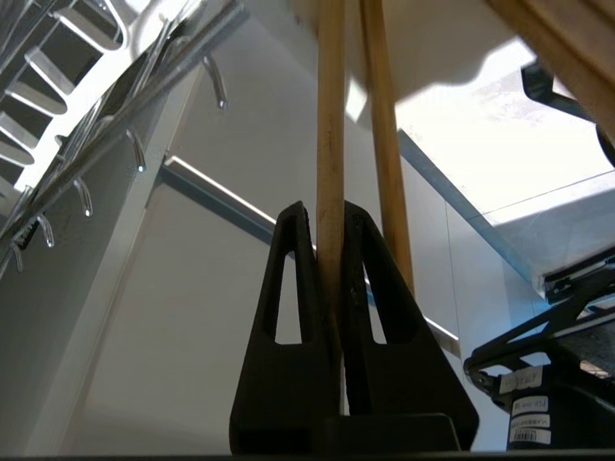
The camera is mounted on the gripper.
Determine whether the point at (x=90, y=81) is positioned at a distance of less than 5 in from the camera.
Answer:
no
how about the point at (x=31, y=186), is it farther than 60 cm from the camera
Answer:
no
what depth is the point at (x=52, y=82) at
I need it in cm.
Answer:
The point at (x=52, y=82) sits about 24.0 cm away.
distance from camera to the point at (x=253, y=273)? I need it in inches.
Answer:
18.7 in.
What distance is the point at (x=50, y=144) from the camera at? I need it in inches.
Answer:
The camera is 11.3 in from the point at (x=50, y=144).
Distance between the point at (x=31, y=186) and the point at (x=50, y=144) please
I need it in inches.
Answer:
It's about 2.3 in.
